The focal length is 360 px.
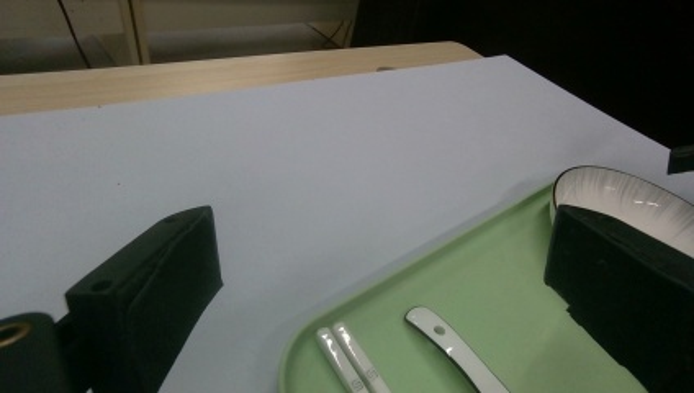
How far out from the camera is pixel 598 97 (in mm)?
849

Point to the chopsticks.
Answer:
[347,364]

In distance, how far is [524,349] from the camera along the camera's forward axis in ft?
0.695

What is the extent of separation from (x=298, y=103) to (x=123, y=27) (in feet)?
4.112

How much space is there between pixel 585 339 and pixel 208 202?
26.2cm

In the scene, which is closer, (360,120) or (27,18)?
(360,120)

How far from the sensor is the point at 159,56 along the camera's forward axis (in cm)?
158.0

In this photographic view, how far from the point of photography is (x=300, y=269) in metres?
0.220

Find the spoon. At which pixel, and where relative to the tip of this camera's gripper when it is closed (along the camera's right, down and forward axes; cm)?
(449,344), offset (4.7, 7.4, 8.2)

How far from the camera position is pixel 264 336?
18.6 centimetres

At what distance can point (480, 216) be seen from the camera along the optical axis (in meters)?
0.293

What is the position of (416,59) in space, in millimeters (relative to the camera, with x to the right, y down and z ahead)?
(109, -216, 559)

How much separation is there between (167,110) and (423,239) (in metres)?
0.233

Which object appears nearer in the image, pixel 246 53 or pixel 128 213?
pixel 128 213

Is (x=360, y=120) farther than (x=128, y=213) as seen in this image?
Yes

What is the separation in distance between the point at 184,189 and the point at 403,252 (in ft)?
0.517

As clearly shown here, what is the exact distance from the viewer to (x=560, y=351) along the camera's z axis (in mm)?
216

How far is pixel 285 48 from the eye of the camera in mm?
1953

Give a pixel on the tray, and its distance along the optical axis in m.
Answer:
(491, 271), 0.249 m

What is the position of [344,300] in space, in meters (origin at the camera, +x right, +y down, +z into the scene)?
(-0.002, 0.057, 0.195)
